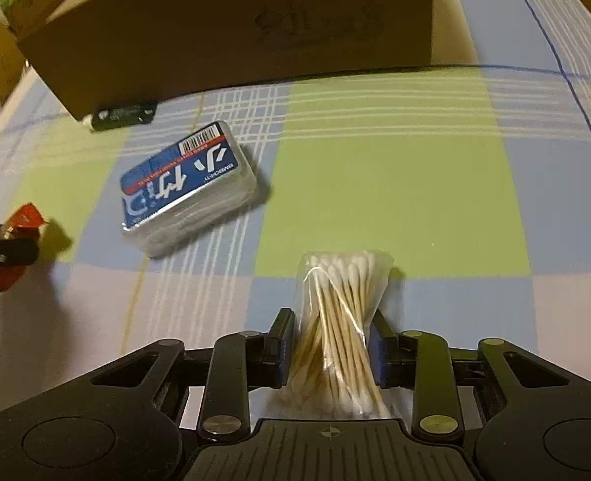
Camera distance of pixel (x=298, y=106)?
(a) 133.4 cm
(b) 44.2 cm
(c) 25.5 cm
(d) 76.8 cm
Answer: c
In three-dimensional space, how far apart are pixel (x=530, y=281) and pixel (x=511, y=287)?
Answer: 1.2 cm
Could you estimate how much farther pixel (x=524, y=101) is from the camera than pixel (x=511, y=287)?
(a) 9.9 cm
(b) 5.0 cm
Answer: b
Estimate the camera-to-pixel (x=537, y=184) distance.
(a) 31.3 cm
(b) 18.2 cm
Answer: b
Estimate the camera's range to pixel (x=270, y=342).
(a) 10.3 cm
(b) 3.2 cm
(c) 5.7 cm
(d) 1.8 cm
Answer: a
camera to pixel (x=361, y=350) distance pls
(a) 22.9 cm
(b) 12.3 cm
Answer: b
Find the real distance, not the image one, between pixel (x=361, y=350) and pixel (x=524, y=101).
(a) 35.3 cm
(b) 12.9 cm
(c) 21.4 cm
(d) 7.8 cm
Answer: c
